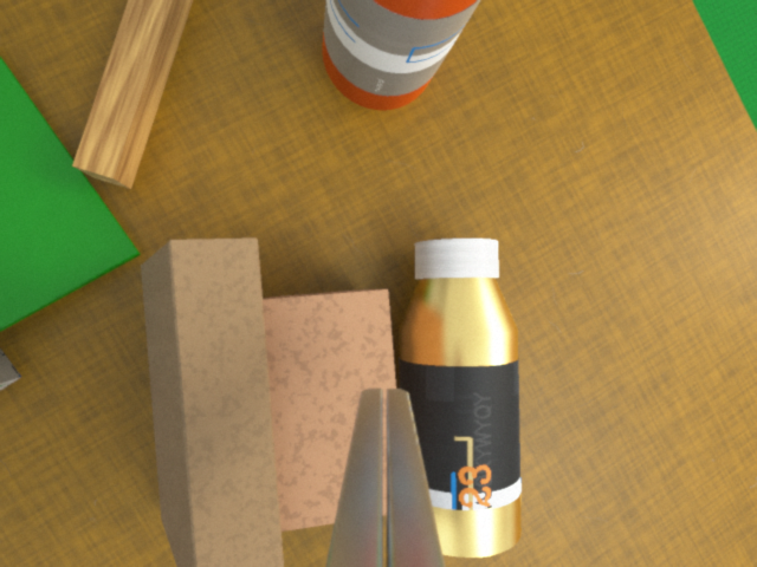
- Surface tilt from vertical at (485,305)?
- About 63 degrees.
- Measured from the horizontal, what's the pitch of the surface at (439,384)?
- About 35 degrees.
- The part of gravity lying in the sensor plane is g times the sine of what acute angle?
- About 9 degrees.
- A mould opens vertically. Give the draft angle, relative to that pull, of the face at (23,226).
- About 76 degrees.
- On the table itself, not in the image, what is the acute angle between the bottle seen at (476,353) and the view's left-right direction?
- About 89 degrees.
